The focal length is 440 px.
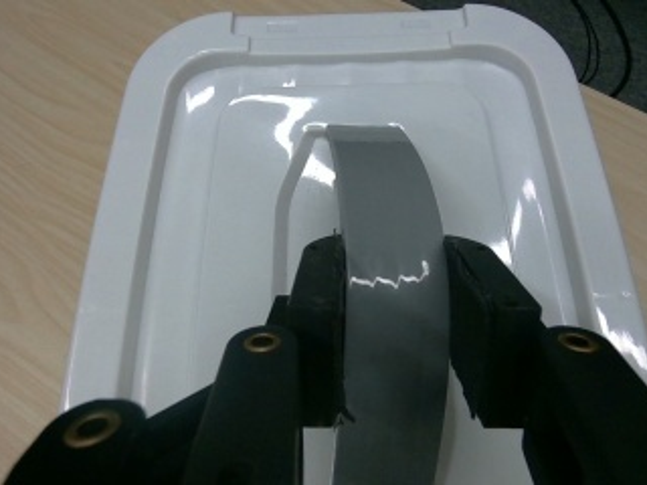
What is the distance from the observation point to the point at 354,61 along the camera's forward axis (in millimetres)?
177

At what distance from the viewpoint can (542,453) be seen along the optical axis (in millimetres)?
65

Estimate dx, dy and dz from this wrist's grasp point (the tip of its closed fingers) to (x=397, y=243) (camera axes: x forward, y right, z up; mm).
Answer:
(-19, -1, 6)

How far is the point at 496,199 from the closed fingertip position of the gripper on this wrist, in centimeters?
7.0

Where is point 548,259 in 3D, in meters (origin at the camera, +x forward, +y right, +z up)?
(0.143, 0.076, -0.006)

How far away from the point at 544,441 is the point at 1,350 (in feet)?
1.07

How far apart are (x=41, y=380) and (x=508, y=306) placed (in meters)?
0.30

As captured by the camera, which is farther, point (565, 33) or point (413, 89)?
point (565, 33)

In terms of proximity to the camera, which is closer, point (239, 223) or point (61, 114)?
point (239, 223)

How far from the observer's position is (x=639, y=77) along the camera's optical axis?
3.353ft

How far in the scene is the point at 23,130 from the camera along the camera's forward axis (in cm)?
34.8

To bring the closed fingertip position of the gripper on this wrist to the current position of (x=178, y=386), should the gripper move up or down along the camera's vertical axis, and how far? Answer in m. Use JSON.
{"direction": "down", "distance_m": 0.035}

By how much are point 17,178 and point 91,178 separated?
0.183ft

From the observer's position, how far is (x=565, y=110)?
0.16m

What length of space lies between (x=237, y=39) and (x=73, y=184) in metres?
0.21

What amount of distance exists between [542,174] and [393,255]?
9.8 centimetres

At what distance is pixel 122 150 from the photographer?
16.7cm

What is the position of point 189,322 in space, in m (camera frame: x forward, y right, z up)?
(0.139, -0.041, -0.025)

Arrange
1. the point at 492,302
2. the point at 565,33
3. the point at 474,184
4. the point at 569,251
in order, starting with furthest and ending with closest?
the point at 565,33, the point at 474,184, the point at 569,251, the point at 492,302

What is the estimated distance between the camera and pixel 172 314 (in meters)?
0.14

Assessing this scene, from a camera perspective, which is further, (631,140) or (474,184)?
(631,140)

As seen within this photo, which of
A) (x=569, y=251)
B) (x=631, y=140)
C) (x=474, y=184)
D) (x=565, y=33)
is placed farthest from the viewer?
(x=565, y=33)

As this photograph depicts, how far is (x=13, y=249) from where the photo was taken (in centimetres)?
31.3

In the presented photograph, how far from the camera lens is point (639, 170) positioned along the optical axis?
11.30 inches

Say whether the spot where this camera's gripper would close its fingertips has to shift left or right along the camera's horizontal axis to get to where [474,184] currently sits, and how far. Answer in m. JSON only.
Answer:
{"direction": "right", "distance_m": 0.040}

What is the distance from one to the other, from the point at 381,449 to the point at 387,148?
0.07 m

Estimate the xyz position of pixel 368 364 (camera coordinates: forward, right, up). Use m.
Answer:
(0.086, 0.009, -0.024)
